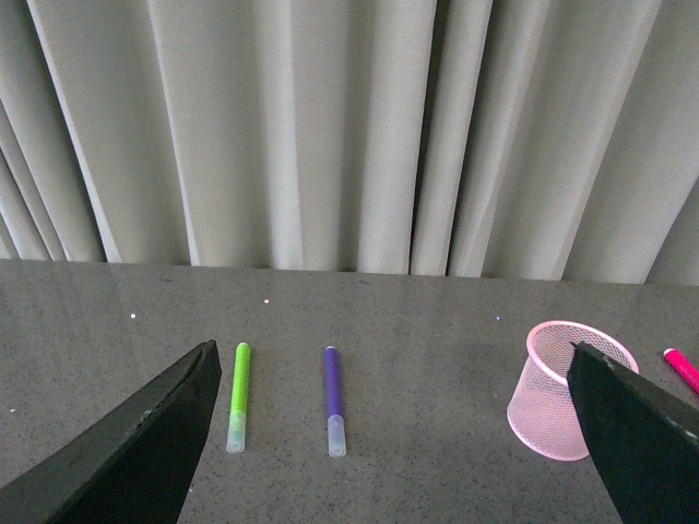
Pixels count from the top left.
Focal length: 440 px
### Is the gripper currently to the right of the green pen, so that it must move left? Write 1 for yes and 0 for no.
1

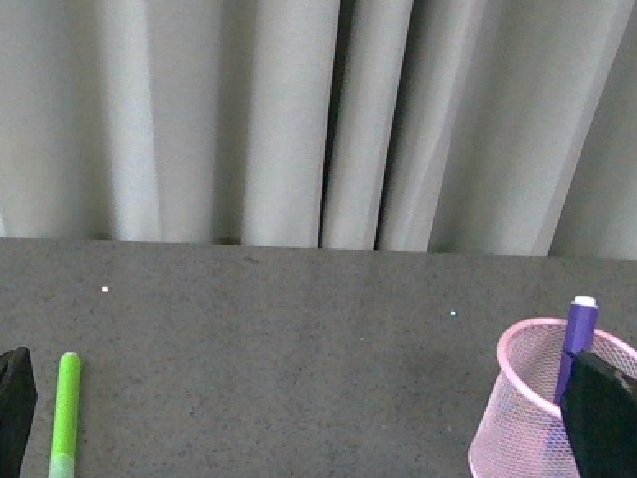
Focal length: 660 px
### Is the gripper currently to the right of the green pen, so that it must move left? Write 1 for yes and 0 for no.
1

